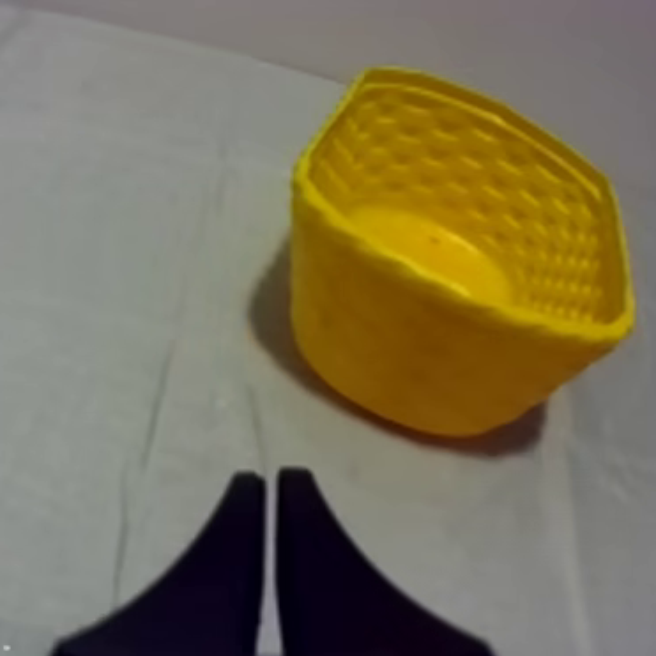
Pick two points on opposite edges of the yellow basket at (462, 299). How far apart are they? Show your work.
Physical size ≈ 16.1 cm
Opposite edges: (297, 166), (592, 362)
Apparent size = √((592 − 297)² + (362 − 166)²) = 354 px
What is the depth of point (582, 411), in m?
0.408
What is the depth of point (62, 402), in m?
0.303
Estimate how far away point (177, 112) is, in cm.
50.1
